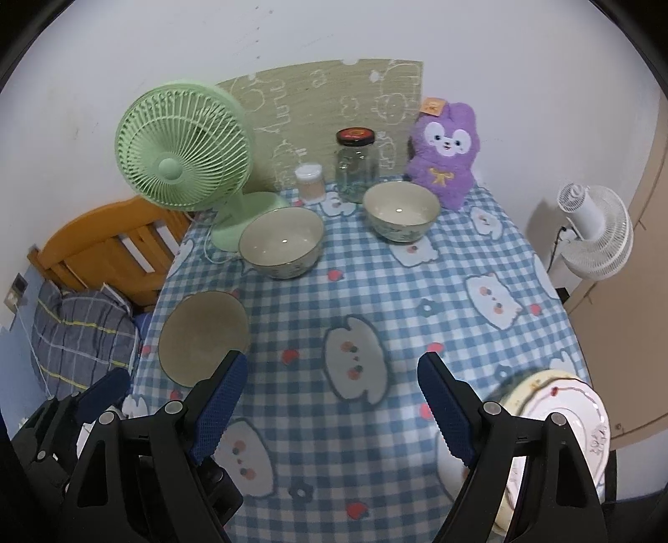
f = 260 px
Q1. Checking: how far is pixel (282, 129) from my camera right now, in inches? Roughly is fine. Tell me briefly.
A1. It's 17 in away.

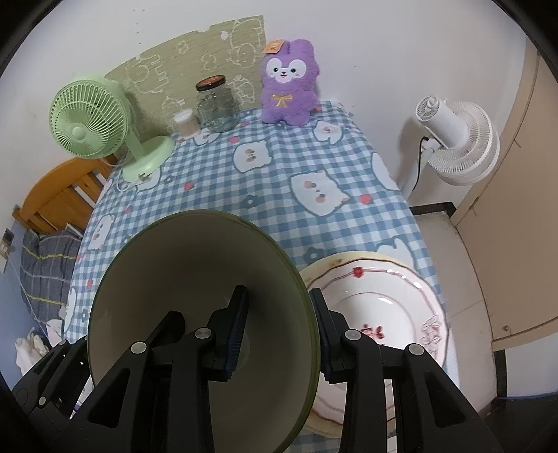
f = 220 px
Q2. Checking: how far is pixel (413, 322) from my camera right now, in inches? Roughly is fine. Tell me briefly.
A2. It's 7 in away.

